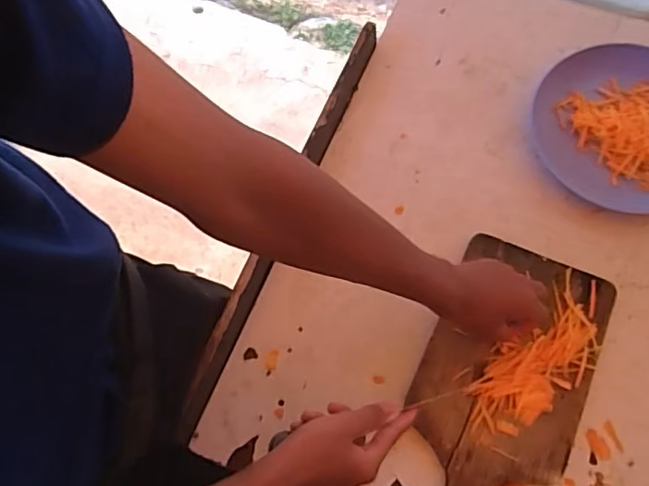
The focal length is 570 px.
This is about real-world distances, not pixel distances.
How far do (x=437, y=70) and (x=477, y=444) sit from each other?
1.529ft

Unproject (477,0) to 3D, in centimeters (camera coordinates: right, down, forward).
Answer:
(21.3, -33.7, 78.1)

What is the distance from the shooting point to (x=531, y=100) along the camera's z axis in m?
0.708

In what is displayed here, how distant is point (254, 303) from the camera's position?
2.094 feet

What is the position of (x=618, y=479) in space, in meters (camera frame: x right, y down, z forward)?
(0.294, 0.237, 0.555)

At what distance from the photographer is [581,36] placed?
74.1cm

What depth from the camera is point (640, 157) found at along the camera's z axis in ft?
2.155

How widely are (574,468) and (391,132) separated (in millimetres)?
432

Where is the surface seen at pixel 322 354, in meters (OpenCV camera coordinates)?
(-0.002, 0.124, 0.629)

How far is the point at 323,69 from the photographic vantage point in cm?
171.4

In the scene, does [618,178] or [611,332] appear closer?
[611,332]

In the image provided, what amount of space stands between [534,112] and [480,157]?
96 millimetres

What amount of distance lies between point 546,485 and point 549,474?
0.038 ft

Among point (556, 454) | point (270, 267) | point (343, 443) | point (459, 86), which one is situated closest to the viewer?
point (343, 443)

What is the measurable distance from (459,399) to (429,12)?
0.517m

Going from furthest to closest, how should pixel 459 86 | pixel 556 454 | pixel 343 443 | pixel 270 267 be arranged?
pixel 459 86 → pixel 270 267 → pixel 556 454 → pixel 343 443

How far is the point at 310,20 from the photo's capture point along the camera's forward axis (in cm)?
186.6

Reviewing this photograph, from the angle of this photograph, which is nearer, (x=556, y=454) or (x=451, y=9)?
(x=556, y=454)

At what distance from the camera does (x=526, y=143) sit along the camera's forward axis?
694mm

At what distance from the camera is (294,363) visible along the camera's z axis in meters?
0.628

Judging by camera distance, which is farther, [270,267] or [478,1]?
[478,1]

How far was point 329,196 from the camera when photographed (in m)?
0.353

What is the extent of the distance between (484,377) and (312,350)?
0.187 meters
